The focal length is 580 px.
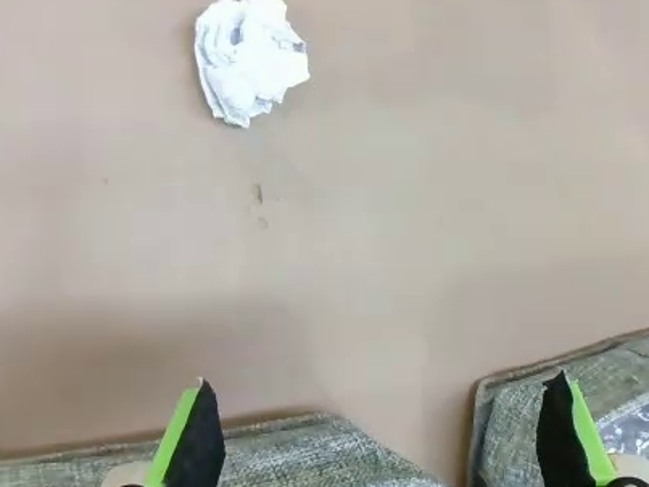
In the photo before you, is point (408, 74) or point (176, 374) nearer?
point (176, 374)

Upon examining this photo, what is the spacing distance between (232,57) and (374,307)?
14.7 cm

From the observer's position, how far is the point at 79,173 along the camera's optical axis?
0.245 metres

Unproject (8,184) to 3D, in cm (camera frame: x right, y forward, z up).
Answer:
(-13.9, 23.2, 2.6)

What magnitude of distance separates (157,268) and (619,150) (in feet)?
1.087

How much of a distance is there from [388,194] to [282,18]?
4.26 inches

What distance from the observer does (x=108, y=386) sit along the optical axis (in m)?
0.250

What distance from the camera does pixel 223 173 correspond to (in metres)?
0.273

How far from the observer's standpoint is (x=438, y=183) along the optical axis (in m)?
0.323

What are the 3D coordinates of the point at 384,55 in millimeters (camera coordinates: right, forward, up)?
(32, 307, 102)

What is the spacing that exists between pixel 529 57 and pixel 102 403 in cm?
32.2

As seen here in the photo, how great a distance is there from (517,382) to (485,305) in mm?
51

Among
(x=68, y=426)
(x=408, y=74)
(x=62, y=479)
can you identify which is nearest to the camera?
(x=62, y=479)

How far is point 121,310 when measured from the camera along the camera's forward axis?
25.4cm

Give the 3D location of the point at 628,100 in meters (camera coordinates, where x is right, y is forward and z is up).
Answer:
(0.232, 0.397, 0.110)

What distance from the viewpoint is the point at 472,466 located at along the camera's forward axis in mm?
320

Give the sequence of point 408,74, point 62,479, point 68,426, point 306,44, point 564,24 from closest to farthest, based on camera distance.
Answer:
point 62,479 → point 68,426 → point 306,44 → point 408,74 → point 564,24

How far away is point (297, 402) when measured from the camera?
29.0 cm

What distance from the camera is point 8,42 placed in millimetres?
228

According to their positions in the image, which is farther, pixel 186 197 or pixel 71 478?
pixel 186 197

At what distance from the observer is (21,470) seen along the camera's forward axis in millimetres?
219

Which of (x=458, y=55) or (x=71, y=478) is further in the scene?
(x=458, y=55)

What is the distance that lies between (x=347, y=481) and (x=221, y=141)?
0.534 ft
